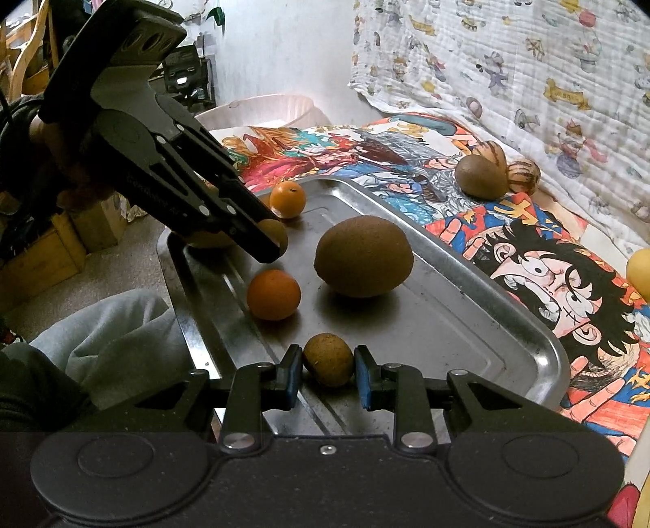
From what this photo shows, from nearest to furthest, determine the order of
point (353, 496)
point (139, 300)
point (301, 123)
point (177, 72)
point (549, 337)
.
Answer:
point (353, 496), point (549, 337), point (139, 300), point (301, 123), point (177, 72)

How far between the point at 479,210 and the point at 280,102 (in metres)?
1.03

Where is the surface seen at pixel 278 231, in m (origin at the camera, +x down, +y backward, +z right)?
(-0.034, -0.211, -0.035)

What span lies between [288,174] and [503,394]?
1.074 feet

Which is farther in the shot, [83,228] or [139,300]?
[83,228]

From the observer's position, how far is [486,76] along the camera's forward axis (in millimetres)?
351

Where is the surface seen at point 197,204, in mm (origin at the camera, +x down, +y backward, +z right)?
(-39, -142, -67)

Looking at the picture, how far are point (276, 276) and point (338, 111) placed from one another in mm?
837

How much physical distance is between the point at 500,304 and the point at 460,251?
71 millimetres

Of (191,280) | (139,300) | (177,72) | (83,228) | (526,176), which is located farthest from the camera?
(177,72)

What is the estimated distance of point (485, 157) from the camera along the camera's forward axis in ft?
1.00

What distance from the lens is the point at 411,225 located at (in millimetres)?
255

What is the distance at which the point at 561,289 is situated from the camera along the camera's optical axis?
21.2cm

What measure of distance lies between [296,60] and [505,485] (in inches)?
49.35

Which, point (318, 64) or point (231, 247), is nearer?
point (231, 247)

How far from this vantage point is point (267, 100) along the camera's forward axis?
103.6 cm

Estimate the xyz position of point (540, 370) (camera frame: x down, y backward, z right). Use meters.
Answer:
(0.061, -0.162, 0.142)

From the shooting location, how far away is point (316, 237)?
26.0 centimetres

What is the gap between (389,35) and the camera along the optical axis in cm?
48.0

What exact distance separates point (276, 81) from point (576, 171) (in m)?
1.31

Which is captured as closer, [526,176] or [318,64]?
[526,176]

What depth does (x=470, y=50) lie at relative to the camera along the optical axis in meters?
0.35

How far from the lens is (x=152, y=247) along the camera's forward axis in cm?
124.4
